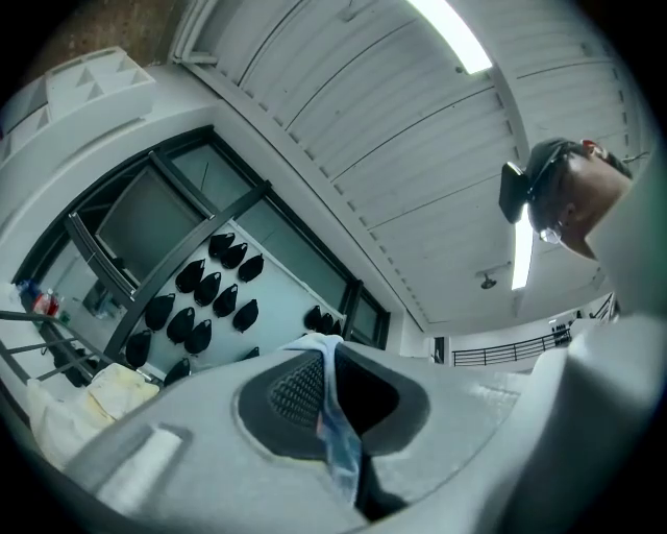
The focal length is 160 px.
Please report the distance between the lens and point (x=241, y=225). roughly 137 cm
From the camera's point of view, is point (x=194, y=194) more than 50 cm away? yes
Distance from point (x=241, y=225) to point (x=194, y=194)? roughly 51 cm
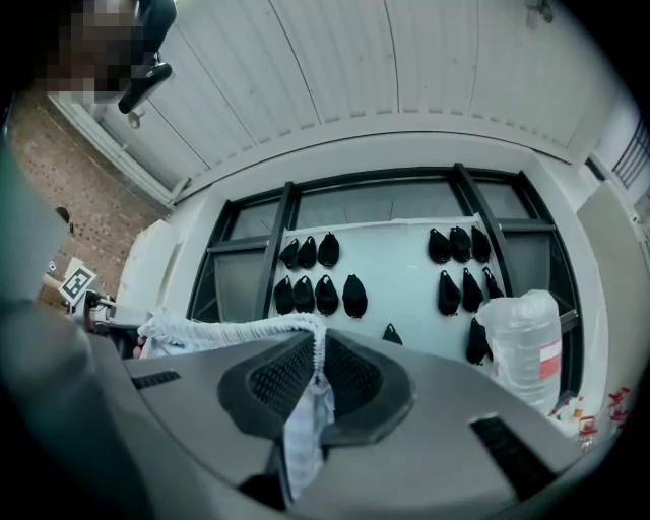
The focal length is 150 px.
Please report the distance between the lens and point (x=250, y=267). roughly 141 cm
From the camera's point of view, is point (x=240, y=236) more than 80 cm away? yes
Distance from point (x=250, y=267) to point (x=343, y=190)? roughly 121 cm
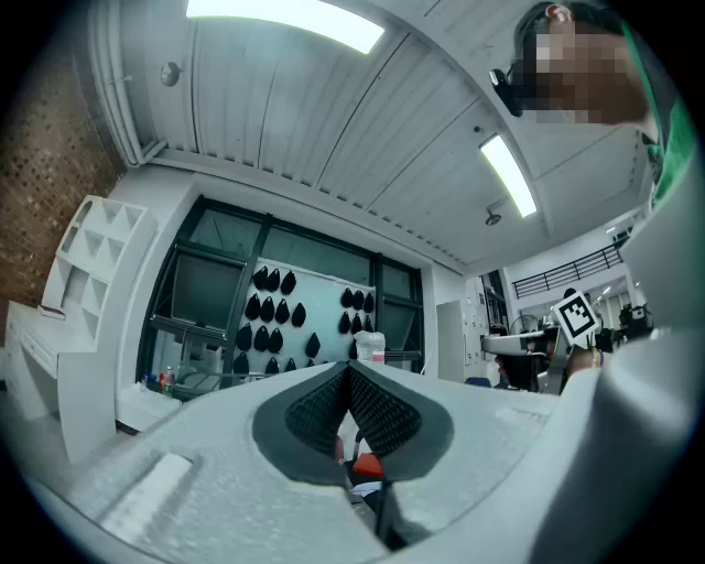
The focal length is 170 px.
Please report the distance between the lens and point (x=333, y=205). roughly 201 cm
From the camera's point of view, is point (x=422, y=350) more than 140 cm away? yes
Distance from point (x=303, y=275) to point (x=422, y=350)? roughly 217 cm
